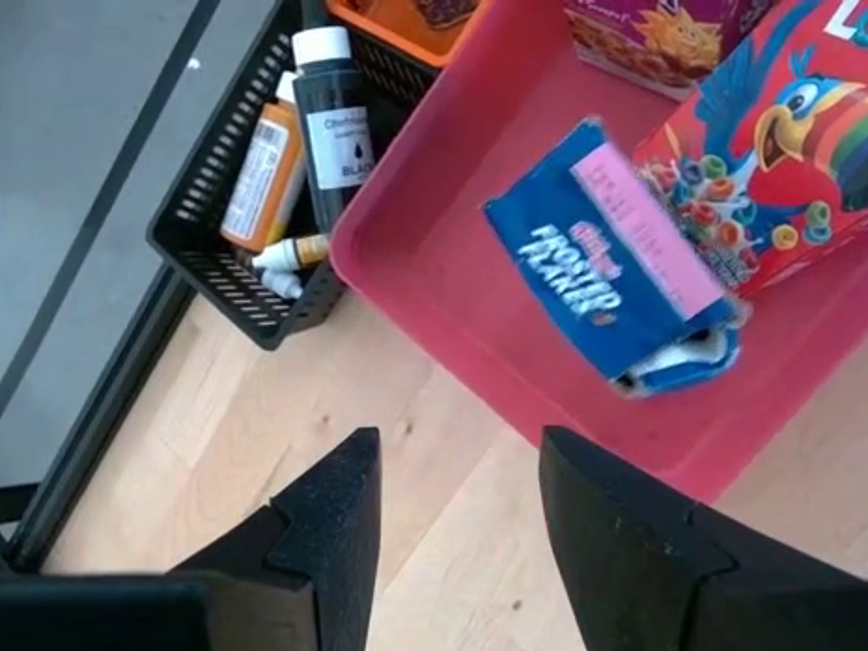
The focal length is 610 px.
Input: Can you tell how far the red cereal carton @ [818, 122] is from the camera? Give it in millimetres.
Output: 193 mm
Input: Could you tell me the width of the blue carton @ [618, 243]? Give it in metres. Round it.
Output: 0.04 m
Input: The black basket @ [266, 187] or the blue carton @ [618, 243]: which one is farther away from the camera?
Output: The black basket
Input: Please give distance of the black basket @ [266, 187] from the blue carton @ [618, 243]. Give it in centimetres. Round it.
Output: 21 cm
